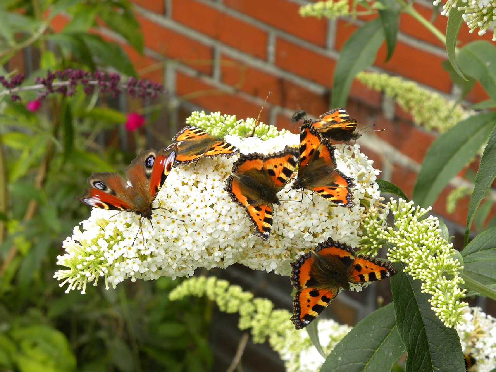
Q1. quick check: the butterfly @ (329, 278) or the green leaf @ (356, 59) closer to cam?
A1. The butterfly

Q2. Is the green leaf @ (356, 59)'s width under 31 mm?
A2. Yes

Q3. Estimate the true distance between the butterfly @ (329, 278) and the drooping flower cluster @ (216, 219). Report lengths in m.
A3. 0.059 m

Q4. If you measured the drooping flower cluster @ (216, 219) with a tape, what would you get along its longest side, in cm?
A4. 15.3 cm

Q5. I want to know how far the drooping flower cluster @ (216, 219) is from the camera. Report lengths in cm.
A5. 34.9 cm

